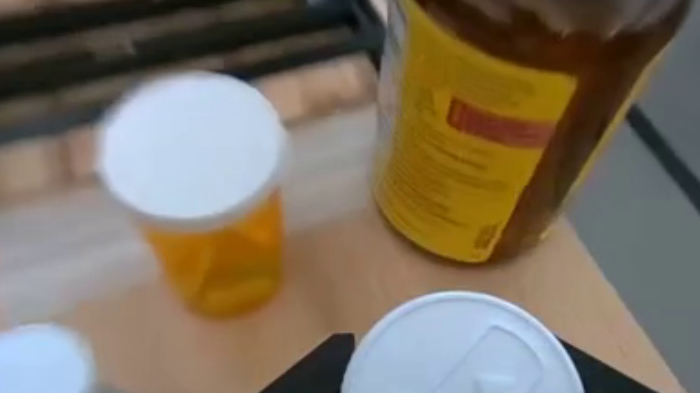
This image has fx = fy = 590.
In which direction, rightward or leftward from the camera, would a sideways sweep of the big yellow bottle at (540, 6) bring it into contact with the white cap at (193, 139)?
leftward

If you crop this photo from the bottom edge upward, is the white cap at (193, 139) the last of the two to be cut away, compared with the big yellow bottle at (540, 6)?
no

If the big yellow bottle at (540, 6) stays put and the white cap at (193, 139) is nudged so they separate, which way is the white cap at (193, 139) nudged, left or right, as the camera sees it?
left

